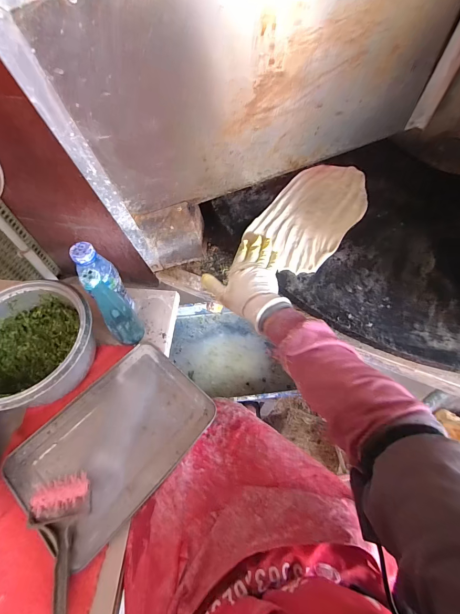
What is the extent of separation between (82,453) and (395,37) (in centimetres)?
79.2

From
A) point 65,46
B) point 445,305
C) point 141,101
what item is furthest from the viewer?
point 445,305

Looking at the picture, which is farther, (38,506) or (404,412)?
(38,506)

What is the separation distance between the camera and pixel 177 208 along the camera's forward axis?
48.1cm

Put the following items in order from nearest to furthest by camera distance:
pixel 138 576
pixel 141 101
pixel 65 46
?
pixel 65 46 < pixel 141 101 < pixel 138 576

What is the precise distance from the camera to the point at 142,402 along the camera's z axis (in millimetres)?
580

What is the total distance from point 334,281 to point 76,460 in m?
0.58

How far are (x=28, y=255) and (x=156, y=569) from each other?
3.888ft

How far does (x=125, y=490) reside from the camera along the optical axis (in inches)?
20.34

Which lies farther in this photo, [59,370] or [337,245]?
[337,245]

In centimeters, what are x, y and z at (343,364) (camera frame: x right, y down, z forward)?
(13.2, 6.6, 34.7)

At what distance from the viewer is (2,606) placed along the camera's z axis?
44.3 cm

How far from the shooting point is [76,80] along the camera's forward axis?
277 mm

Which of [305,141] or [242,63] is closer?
[242,63]

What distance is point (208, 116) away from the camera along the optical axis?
0.36m

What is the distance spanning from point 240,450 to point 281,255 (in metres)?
0.39

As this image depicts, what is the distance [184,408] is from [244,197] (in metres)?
0.44

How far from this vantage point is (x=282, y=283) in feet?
1.76

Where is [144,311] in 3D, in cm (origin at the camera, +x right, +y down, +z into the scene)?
(-20.4, 1.0, 69.6)

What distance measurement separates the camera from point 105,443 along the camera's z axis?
0.56 m

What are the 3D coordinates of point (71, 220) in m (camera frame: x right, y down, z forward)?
(-0.697, -0.380, 1.273)

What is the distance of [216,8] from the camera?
272 millimetres

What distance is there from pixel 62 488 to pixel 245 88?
0.65 meters
